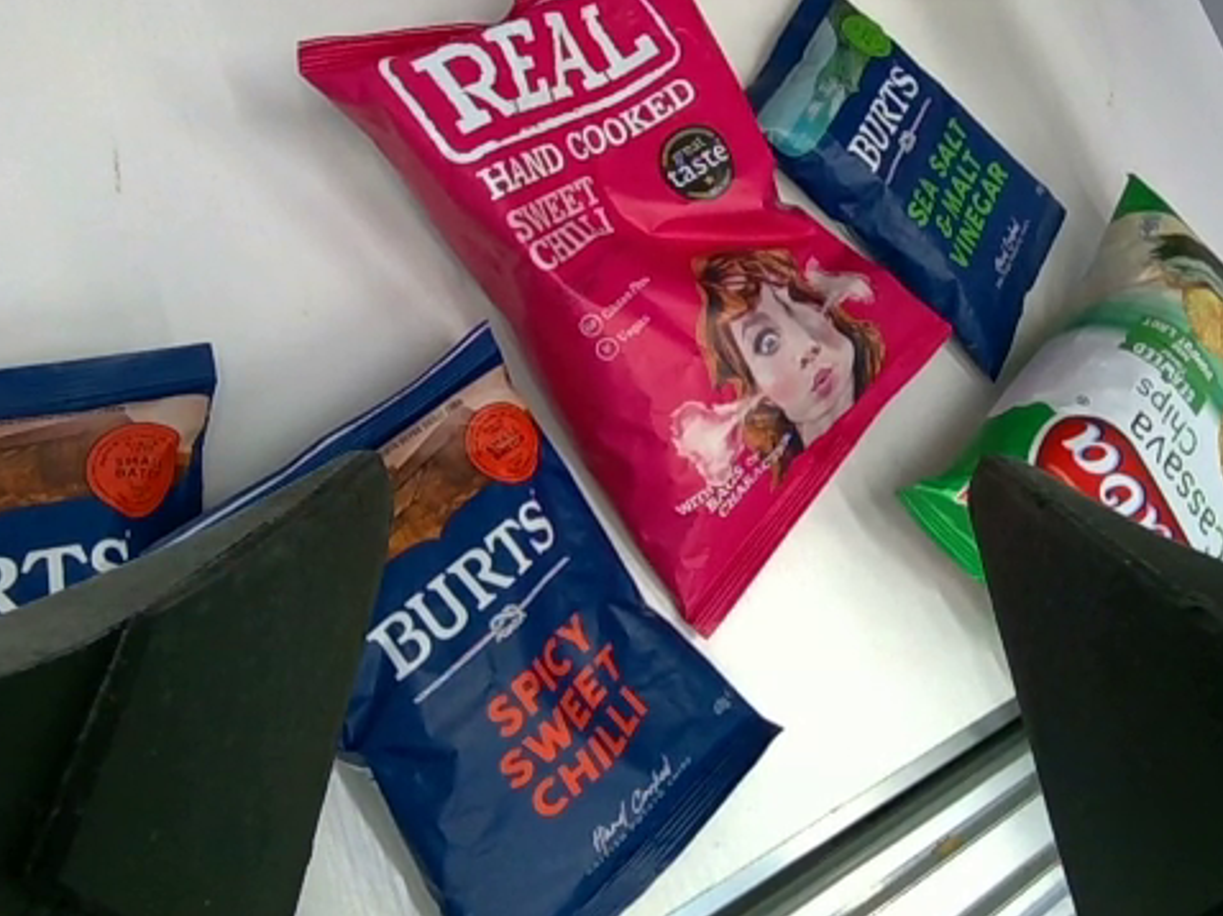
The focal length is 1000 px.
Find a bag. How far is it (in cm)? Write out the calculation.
Position in the image: (876, 139)
Endpoints: (776, 44), (1027, 292)
Span in the image = sqrt((1027 - 776)**2 + (292 - 44)**2) = 353 px
True span ~ 18.9 cm
Depth = focal length * true span / span in the image = 1000 * 18.9 / 353 = 53.5 cm
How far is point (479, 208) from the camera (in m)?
0.35
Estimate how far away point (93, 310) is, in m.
0.33
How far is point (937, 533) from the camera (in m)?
0.43
